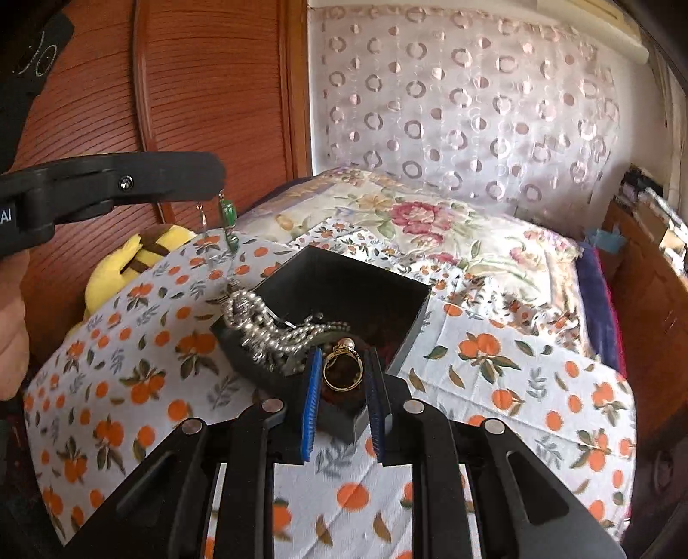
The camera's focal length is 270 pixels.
Tell me the distance from the viewpoint to the orange-print cloth seen at 516,387. Roughly is fine. Use a full sentence.

In camera coordinates, the orange-print cloth seen at 516,387 has a depth of 189 mm.

What's the camera's distance to the yellow plush toy seen at 142,254? Roughly is fine. Use a full sentence.

The camera depth at the yellow plush toy seen at 142,254 is 489 mm.

Work out how far the wooden wardrobe seen at 193,86 is from the camera's viewpoint. Roughly is fine. Use a full sentence.

From the viewpoint of this photo, the wooden wardrobe seen at 193,86 is 602 mm away.

So how far away from us is the floral sheet seen at 409,214 in this picture? Roughly is fine. Use a full sentence.

The floral sheet seen at 409,214 lies at roughly 1035 mm from the camera.

The black jewelry box seen at 344,280 — depth? Roughly is fine. Use a full sentence.

Measured from the camera, the black jewelry box seen at 344,280 is 246 mm away.

Could you work out the distance between the floral sheet seen at 409,214 and the yellow plush toy seen at 142,254? Roughly is fine. Use a full sentence.

Going straight from the floral sheet seen at 409,214 to the yellow plush toy seen at 142,254 covers 949 mm.

